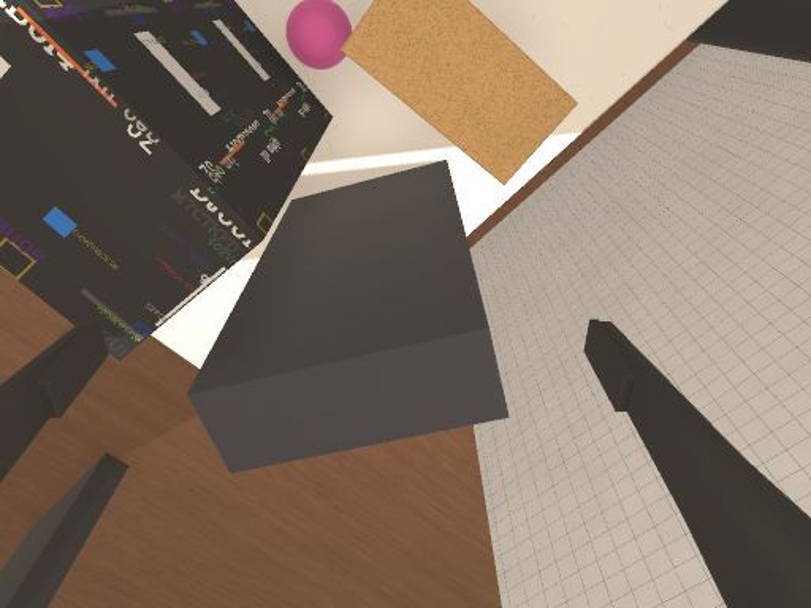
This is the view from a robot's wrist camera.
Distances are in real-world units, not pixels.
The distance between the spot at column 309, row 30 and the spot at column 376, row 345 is 22.0 centimetres.
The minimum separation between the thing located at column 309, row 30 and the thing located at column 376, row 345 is 8.1 centimetres.
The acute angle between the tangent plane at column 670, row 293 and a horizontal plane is 90°.
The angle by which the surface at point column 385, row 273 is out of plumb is 0°.
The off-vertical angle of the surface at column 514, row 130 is 90°.
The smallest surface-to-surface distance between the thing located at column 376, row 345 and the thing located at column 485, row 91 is 3.0 centimetres.
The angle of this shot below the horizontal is 61°.
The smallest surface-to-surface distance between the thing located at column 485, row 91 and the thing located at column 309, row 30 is 0.5 centimetres.
